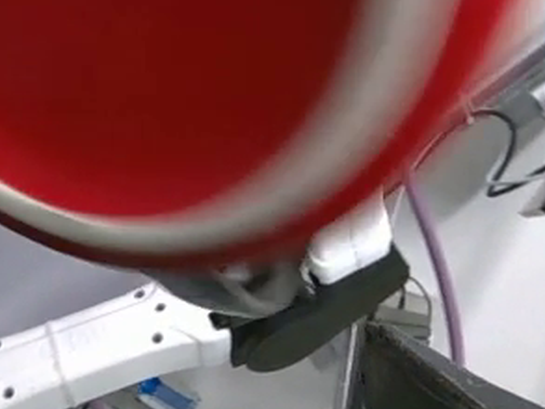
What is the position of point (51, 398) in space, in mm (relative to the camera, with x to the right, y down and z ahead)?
(-142, 125, 448)

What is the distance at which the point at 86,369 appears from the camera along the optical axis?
1.474ft

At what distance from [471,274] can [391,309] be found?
0.321 meters

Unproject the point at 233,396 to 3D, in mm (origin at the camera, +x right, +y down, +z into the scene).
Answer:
(-58, 281, 1048)

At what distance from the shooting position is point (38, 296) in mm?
778

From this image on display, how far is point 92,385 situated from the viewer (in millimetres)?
457

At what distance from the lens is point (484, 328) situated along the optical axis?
1073 millimetres

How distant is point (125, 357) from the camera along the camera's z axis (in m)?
0.455

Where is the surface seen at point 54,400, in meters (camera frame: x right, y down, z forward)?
(-0.140, 0.127, 0.451)

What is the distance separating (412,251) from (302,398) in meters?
0.292

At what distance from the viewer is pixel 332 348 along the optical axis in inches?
33.88

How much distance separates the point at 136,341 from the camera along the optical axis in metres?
0.461

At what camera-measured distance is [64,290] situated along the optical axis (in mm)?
781

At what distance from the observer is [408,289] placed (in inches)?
36.88
